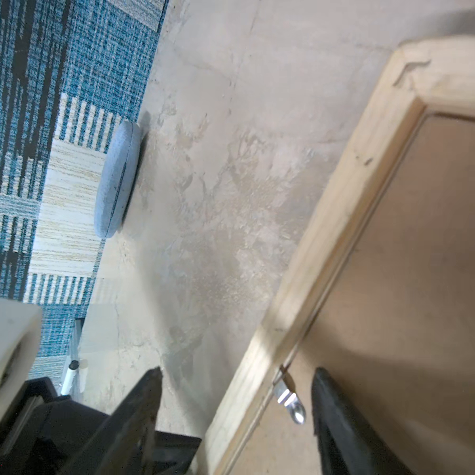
Side offset from my fingertips to the rail located at (334, 230) (centimeters)? Number only. Use signs: + is left.

-3.8

Range to the rail located at (334, 230) (centimeters)? Number only.

10.1

